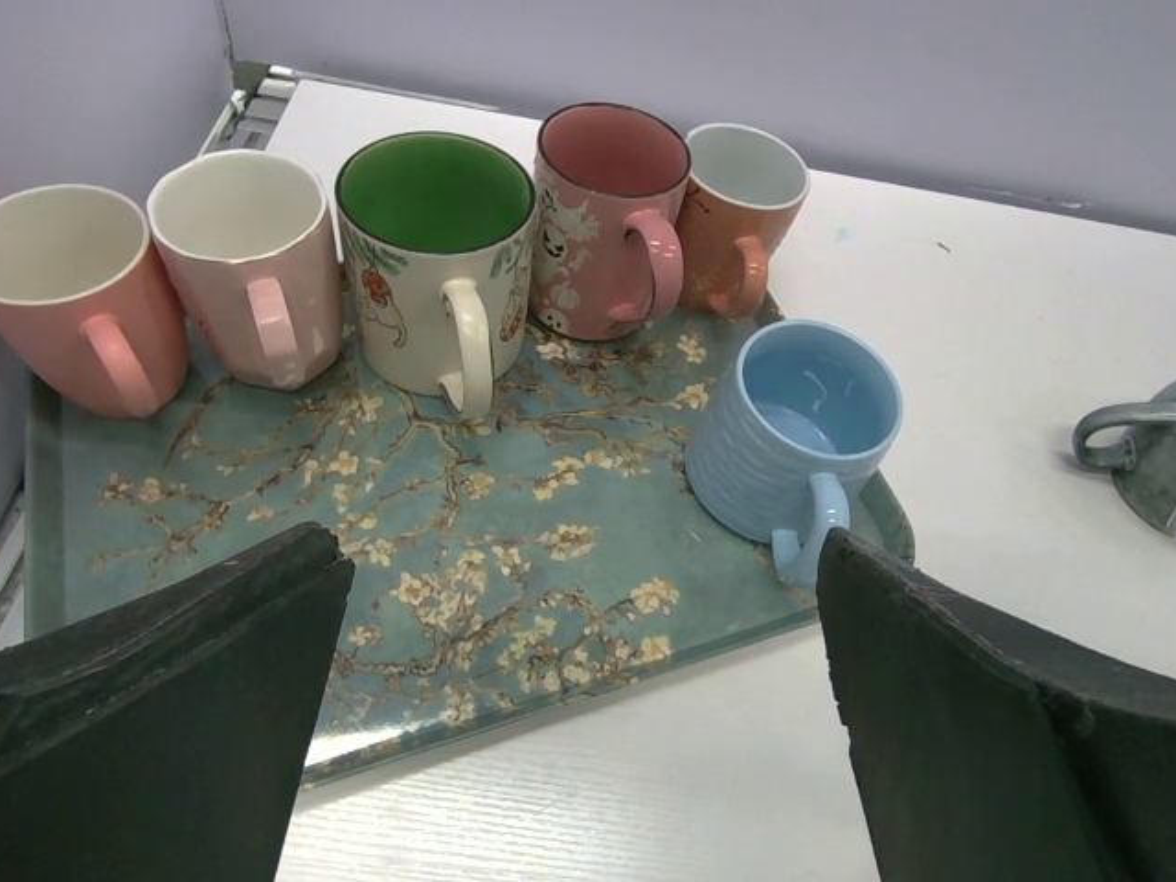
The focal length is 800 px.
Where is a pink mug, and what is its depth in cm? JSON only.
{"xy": [610, 151], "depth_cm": 46.3}
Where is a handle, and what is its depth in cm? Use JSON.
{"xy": [794, 555], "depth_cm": 41.6}
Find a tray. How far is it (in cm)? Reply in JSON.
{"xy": [555, 579], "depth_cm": 41.9}
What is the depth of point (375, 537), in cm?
41.6
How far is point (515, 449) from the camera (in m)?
0.458
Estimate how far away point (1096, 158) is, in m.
0.652
